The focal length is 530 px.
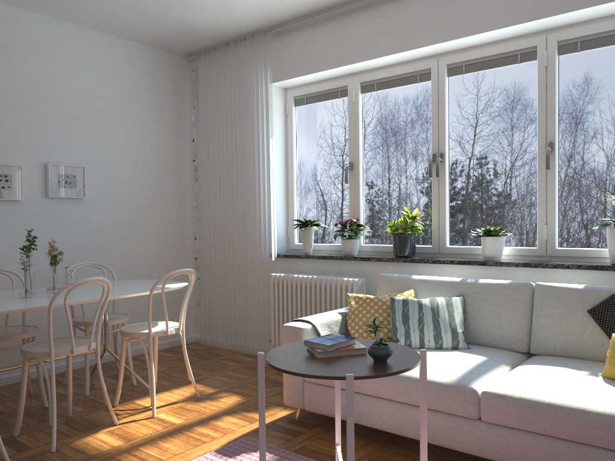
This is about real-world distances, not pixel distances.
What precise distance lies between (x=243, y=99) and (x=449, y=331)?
9.41ft

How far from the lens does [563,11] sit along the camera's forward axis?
10.5 ft

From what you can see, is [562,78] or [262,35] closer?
[562,78]

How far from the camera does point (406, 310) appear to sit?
3199 mm

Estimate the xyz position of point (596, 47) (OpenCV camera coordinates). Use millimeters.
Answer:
(1802, -1204, 3325)

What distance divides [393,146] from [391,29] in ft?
2.88

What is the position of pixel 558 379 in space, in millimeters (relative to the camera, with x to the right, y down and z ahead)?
(1165, 649, 2468)

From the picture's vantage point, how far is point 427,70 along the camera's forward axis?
4033 millimetres

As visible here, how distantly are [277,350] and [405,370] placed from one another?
0.57 metres

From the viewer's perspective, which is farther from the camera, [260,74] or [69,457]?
[260,74]

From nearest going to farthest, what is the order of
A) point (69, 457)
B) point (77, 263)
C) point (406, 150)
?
point (69, 457) < point (406, 150) < point (77, 263)

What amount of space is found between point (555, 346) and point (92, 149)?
3886 millimetres

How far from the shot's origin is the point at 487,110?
12.4ft

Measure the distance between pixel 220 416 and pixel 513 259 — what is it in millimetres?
2208

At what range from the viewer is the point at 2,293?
11.3ft

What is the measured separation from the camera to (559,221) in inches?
138

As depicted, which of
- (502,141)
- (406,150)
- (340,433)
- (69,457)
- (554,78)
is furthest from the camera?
(406,150)

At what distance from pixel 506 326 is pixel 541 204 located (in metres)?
0.95

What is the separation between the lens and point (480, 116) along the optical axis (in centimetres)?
381

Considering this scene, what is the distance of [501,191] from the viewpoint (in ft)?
12.2

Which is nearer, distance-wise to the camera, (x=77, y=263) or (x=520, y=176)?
(x=520, y=176)

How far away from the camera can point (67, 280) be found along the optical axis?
142 inches

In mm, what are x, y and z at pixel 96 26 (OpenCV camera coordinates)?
(-1798, -1821, 4548)
